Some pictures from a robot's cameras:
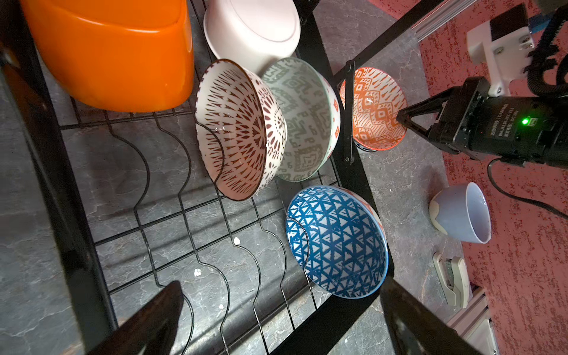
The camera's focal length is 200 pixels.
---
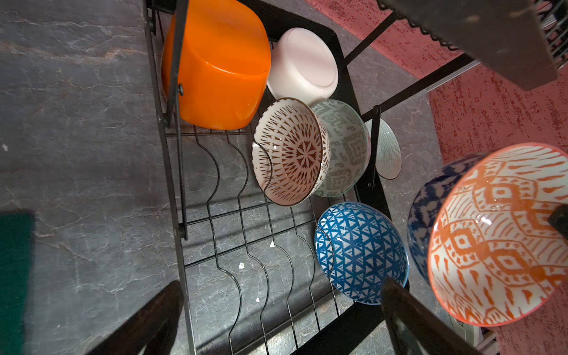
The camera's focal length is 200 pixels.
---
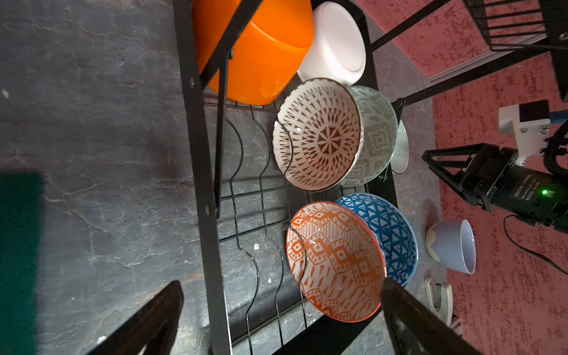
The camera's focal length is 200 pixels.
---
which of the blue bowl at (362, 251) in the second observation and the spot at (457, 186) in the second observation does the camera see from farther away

The blue bowl at (362, 251) in the second observation is further.

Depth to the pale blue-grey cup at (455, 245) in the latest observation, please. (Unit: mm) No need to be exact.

454 mm or so.

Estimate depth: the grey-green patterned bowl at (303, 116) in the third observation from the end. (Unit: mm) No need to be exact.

The depth is 252 mm.

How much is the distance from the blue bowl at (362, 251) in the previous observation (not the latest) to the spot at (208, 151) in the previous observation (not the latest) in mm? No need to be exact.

Roughly 241 mm.

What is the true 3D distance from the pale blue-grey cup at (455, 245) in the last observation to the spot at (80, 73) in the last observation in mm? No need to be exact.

I'd say 672 mm.

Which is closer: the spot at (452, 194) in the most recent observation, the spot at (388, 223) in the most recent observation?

Looks like the spot at (388, 223) in the most recent observation.

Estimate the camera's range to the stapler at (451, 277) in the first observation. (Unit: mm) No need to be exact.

423 mm, roughly.

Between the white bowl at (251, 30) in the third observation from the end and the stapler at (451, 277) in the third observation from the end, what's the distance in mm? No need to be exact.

Roughly 562 mm.

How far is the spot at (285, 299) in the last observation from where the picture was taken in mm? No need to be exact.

About 254 mm from the camera.

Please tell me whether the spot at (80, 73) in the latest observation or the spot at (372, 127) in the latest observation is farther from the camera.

The spot at (372, 127) in the latest observation is further.

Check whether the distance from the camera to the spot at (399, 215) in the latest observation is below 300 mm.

yes

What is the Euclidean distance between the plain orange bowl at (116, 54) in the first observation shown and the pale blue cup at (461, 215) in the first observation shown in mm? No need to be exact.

Roughly 553 mm.

